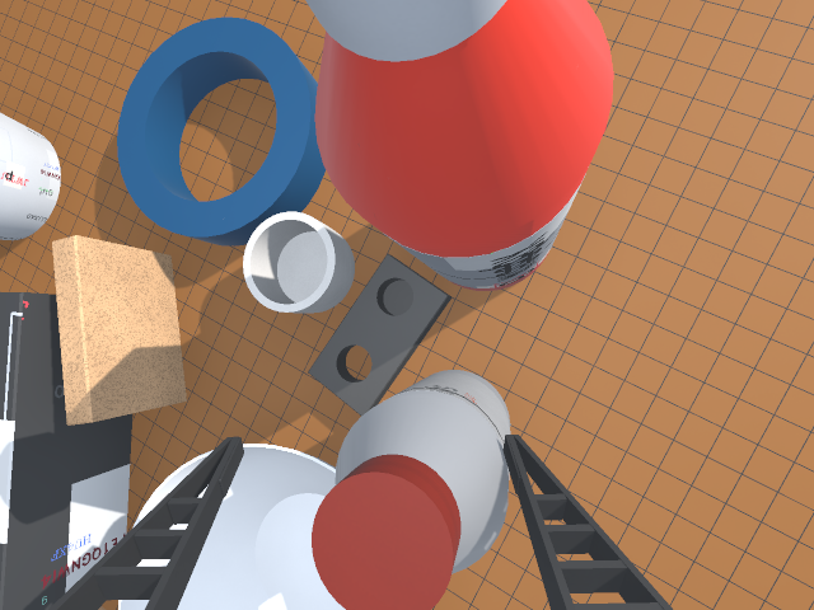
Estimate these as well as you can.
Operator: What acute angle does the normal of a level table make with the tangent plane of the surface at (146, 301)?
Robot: 0 degrees
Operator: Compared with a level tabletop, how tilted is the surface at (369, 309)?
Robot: 0 degrees
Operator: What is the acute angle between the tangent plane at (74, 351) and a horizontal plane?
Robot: 0 degrees
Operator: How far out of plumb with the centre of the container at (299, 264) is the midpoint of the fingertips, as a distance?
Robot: 8.8 cm
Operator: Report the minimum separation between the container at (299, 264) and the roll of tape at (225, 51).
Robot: 0.5 cm
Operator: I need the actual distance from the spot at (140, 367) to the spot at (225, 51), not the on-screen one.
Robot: 16.2 cm
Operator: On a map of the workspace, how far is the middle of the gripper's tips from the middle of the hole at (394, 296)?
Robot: 5.0 cm
